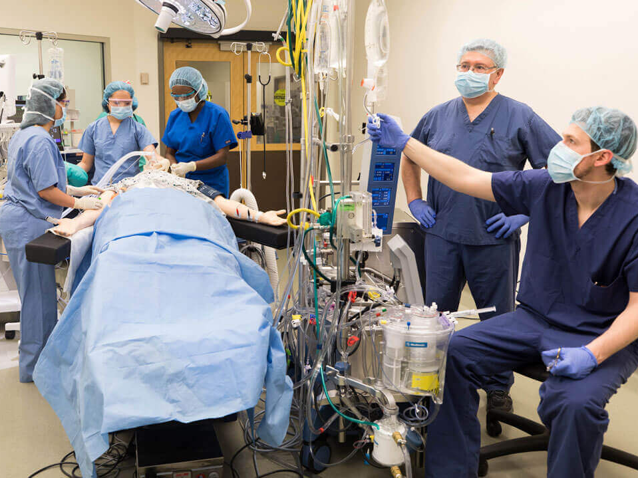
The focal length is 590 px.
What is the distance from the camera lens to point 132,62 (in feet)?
19.2

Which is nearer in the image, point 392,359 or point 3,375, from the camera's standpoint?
point 392,359

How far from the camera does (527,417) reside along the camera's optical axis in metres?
2.38

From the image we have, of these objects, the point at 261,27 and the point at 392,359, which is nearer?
the point at 392,359

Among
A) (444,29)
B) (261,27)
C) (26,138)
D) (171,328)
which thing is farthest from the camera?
(261,27)

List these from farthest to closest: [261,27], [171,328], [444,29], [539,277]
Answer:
[261,27] → [444,29] → [539,277] → [171,328]

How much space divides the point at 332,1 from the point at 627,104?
1772mm

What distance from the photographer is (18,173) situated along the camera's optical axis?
8.19 ft

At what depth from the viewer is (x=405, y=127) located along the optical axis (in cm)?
492

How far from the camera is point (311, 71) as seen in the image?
6.10 feet

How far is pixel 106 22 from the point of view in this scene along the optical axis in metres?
5.69

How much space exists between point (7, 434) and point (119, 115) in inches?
74.3

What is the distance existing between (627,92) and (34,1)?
4.96m

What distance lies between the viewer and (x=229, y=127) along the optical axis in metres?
3.29

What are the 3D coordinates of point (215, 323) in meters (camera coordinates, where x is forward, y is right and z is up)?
(1.55, -0.27, -0.22)

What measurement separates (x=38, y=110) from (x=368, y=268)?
5.15 ft

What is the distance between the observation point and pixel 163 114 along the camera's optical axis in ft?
19.6

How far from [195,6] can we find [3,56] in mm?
2031

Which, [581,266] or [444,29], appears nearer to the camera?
[581,266]

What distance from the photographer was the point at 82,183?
3359 millimetres

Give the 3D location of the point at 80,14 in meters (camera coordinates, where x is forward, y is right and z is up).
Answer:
(5.55, -2.24, 2.11)

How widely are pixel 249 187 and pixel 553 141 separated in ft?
6.87

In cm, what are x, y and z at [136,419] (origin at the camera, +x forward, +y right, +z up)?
(133, -41, -41)
